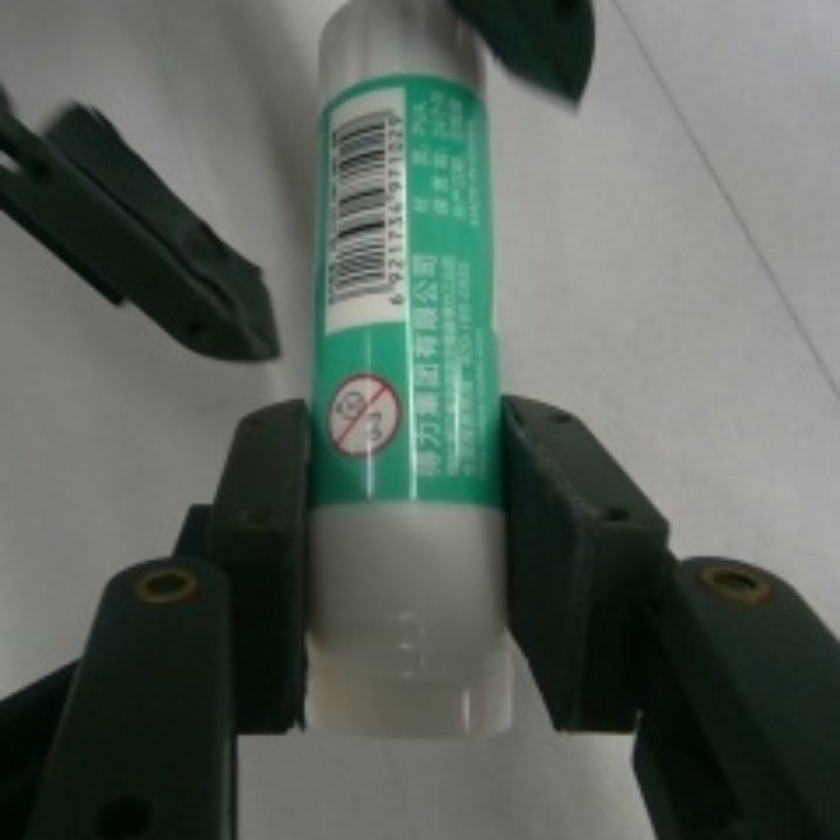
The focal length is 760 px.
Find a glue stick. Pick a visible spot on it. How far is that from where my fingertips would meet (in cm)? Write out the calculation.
Where the fingertips would meet: pixel (394, 463), depth ≈ 11.2 cm
Glue stick: pixel (411, 656), depth ≈ 7.3 cm
Forward = object depth - fingertip depth = 7.3 - 11.2 = -3.9 cm
Right of the fingertips ≈ -0.1 cm
Down from the fingertips ≈ 1.6 cm
Distance = √(forward² + right² + down²) = √((-3.9)² + (-0.1)² + 1.6²) = 4.2 cm
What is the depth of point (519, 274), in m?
0.142
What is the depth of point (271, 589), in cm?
6.8
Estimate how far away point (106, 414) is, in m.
0.151
